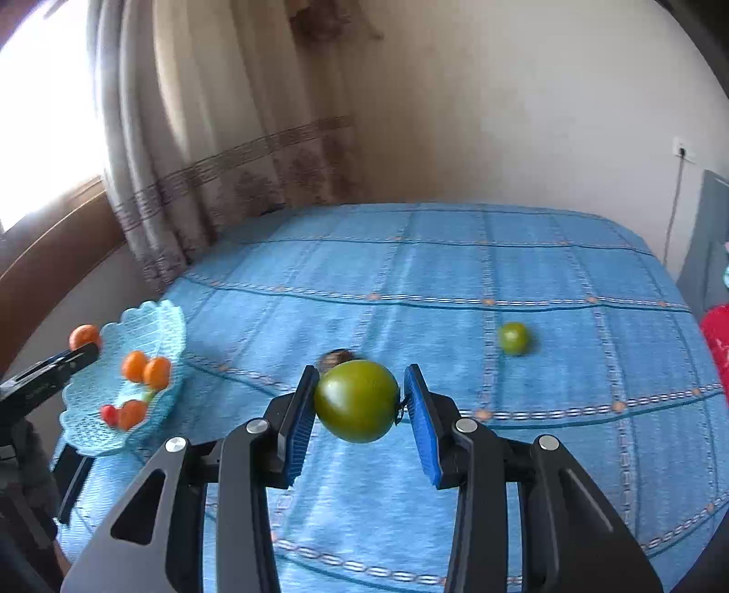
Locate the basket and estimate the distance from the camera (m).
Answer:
(150, 319), 0.286 m

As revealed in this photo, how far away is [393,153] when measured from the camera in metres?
1.02

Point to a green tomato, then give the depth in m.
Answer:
(357, 399), 0.097 m

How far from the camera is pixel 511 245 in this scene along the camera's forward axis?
1.134ft

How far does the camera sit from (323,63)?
80.6 centimetres

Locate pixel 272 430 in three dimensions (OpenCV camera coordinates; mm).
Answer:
(-27, 39, 75)

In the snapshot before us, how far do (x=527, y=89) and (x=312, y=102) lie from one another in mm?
772

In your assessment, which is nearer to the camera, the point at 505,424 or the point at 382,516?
the point at 382,516

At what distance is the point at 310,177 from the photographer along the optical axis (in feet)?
2.53

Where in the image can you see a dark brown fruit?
(334, 357)

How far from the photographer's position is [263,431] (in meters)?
0.07

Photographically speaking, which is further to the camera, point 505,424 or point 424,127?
point 424,127

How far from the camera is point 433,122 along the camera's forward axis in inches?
34.79

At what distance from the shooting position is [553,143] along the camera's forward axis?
0.75 meters

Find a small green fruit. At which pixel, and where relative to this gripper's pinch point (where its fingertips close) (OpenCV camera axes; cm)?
(515,338), offset (12.7, -0.5, 8.0)

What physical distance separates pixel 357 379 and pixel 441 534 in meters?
0.13

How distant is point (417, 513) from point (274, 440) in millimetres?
133

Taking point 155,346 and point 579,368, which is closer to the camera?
point 579,368

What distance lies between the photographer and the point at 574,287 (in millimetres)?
253

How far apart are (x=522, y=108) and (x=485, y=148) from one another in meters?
0.24

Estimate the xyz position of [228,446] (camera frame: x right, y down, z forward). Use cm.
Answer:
(-3.7, 4.0, 6.4)
